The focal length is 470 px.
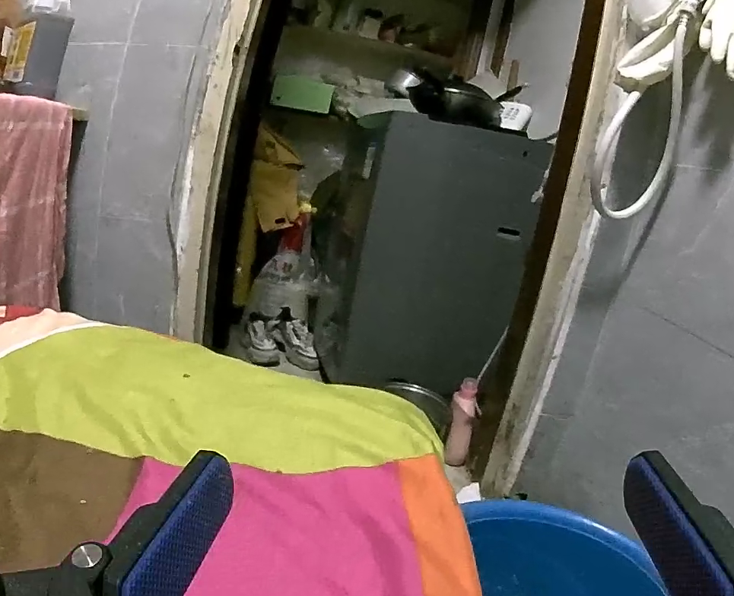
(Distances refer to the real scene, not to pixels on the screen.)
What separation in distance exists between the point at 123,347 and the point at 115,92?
50.6cm

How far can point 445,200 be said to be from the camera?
1.15 metres

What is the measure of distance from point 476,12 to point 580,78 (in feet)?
4.01

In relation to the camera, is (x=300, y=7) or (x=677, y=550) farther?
(x=300, y=7)

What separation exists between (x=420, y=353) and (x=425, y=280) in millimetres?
206

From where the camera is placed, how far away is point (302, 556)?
0.21 m

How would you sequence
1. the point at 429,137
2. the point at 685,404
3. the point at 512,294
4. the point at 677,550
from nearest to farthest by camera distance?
the point at 677,550
the point at 685,404
the point at 429,137
the point at 512,294

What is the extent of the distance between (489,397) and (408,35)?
1.59m

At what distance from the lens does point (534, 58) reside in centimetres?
141.7

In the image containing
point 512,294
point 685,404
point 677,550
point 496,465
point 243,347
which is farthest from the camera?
point 243,347

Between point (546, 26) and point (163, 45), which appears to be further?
point (546, 26)

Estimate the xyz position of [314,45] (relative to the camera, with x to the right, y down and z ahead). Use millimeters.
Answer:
(-248, -1068, 1768)

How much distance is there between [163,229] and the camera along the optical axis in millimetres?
733

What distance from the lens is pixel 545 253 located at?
3.004 ft

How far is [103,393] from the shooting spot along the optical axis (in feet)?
1.02

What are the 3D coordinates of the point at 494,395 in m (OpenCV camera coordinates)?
(0.294, 0.228, 1.045)

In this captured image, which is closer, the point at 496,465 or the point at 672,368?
the point at 672,368

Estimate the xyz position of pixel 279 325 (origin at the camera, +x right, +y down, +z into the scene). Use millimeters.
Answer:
(-305, 94, 1604)

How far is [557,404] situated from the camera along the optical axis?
3.087ft

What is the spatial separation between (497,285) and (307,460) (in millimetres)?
1050

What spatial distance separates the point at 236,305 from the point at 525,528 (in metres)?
1.47

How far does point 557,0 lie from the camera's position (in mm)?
1274

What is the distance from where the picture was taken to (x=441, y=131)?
1.10 metres
